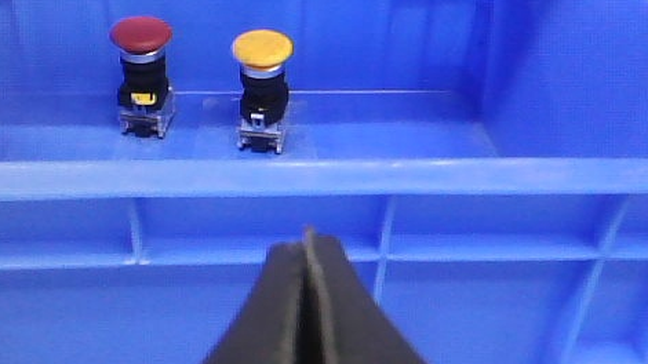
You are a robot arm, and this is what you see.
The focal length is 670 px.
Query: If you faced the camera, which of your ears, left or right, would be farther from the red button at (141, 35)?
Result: left
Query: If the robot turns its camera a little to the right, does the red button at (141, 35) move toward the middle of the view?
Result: no
